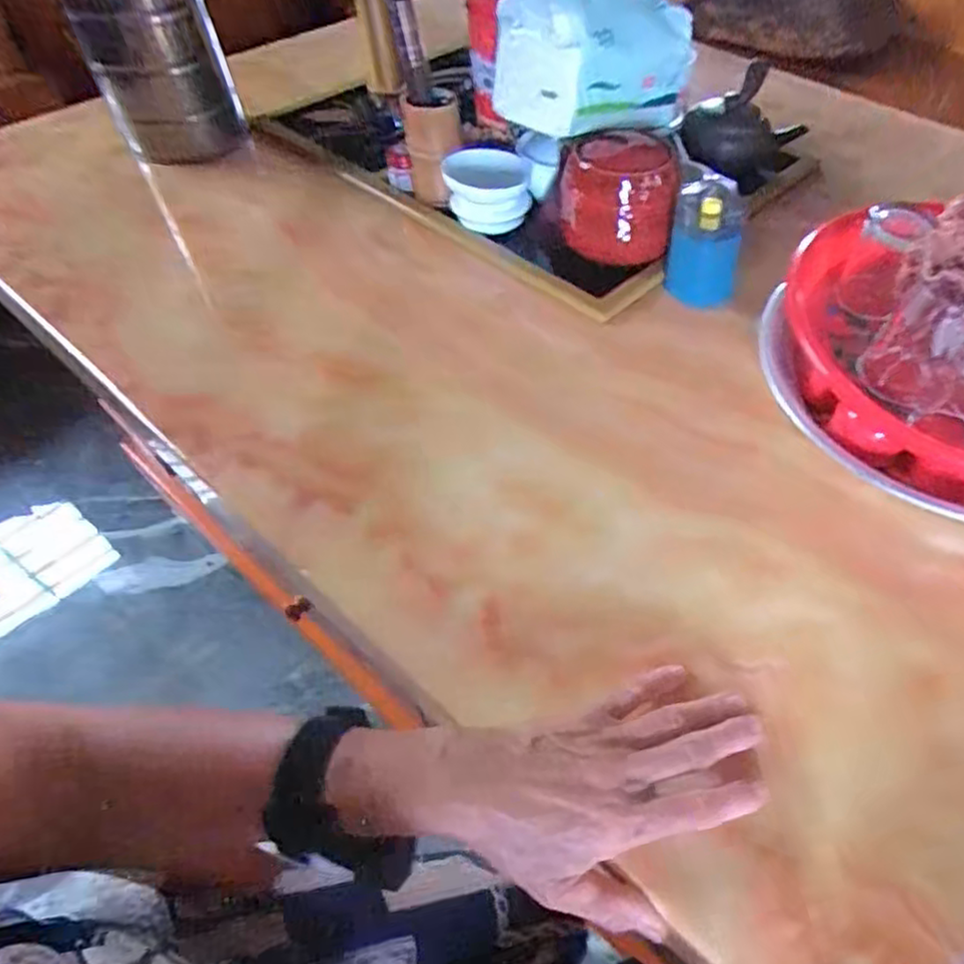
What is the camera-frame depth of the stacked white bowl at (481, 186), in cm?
65.8
